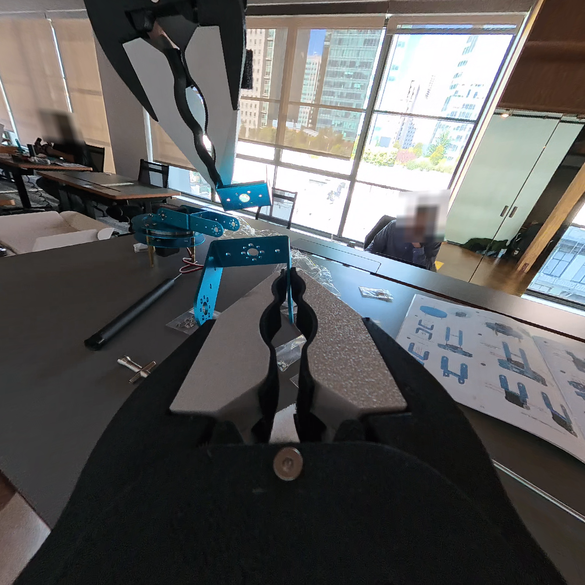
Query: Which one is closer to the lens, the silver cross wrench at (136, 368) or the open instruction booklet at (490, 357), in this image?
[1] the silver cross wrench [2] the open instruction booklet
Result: [1]
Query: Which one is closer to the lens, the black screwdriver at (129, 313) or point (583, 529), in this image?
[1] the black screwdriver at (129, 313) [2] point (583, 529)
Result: [2]
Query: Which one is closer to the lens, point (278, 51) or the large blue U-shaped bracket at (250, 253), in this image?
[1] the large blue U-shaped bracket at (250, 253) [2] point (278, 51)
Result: [1]
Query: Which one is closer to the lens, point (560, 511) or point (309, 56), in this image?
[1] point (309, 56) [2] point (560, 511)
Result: [2]
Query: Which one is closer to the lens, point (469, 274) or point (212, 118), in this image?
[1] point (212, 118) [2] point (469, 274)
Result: [1]
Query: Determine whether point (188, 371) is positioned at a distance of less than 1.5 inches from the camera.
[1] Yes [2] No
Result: [2]
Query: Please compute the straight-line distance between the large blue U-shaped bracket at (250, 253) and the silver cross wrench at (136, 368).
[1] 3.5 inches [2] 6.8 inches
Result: [2]
